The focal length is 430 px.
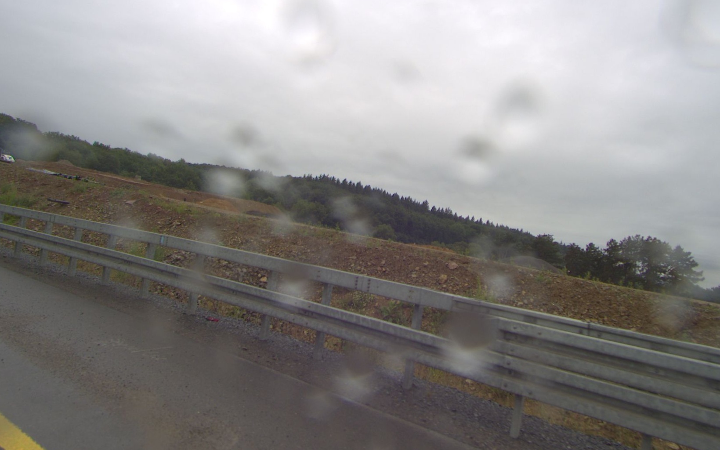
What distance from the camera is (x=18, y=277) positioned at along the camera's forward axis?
803cm

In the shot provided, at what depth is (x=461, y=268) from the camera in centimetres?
1262

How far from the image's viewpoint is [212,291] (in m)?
6.25

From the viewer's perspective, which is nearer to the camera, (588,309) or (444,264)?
(588,309)

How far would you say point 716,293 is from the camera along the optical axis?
2912 inches

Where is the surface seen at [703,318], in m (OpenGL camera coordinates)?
(7.70, -2.01, -9.28)

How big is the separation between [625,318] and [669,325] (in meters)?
0.89

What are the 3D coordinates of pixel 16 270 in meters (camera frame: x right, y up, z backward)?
(-6.90, -0.89, -9.06)

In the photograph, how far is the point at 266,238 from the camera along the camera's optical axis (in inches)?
651

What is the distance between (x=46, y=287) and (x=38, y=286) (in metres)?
0.21

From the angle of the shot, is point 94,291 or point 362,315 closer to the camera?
point 94,291

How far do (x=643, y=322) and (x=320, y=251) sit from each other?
946 cm

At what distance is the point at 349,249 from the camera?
14.3m

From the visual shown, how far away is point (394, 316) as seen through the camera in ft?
37.0

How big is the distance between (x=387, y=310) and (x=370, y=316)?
1.53 ft

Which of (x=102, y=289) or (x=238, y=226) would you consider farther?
(x=238, y=226)

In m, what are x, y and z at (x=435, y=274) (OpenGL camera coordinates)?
(2.22, -1.40, -12.51)

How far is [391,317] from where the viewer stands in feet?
37.0

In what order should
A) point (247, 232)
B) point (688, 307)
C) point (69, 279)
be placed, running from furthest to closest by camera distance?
point (247, 232)
point (688, 307)
point (69, 279)

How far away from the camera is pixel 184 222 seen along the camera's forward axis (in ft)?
63.1

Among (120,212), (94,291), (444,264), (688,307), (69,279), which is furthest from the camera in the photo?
(120,212)

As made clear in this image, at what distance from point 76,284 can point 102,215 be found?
14.9 m

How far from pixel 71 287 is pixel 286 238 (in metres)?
8.67
